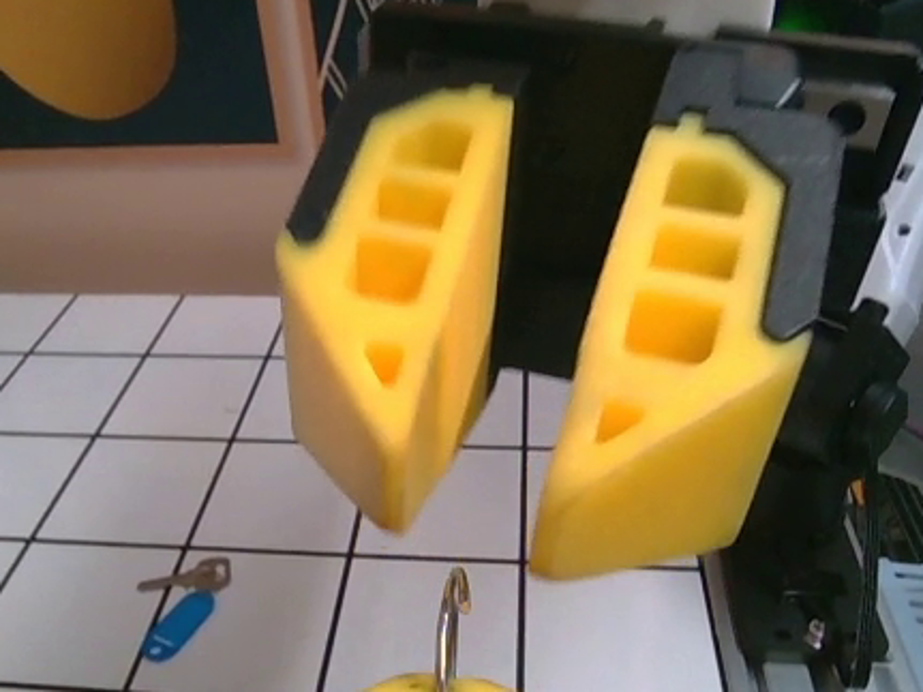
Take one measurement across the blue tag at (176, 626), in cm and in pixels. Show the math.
Real span ≈ 4.7 cm
Opposite edges: (146, 658), (209, 594)
Apparent span = √((209 - 146)² + (658 - 594)²) = 90 px
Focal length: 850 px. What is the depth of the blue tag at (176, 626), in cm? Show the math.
Depth = focal length × real span / apparent span = 850 × 4.7 / 90 = 44.4 cm
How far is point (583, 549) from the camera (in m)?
0.099
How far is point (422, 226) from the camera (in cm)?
12.0
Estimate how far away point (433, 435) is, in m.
0.111
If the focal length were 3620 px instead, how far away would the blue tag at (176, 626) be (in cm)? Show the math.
Depth = focal length × real span / apparent span = 3620 × 4.7 / 90 = 189.0 cm
